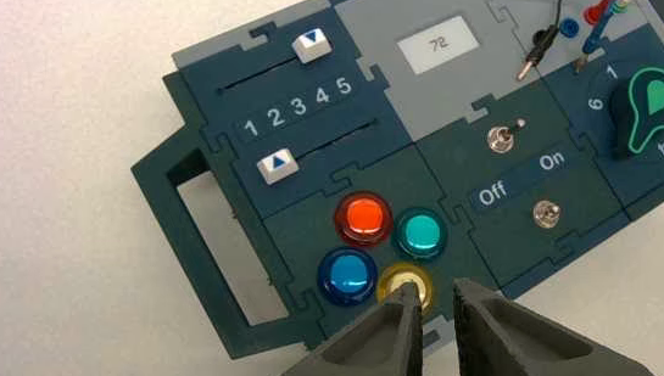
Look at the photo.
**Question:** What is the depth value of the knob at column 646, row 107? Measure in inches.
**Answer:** Roughly 12.1 inches from the viewpoint.

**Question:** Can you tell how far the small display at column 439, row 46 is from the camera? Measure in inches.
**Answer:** About 13.0 inches from the camera.

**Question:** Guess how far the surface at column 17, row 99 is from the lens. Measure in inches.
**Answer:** 15.5 inches from the camera.

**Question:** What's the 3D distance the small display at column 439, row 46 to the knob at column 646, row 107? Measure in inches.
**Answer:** Approximately 5.3 inches.

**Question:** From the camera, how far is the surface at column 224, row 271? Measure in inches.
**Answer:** Around 14.5 inches.

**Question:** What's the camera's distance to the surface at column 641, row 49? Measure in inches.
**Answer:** It's roughly 13.4 inches from the lens.

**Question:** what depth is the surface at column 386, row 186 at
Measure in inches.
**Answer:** Somewhere near 12.0 inches.

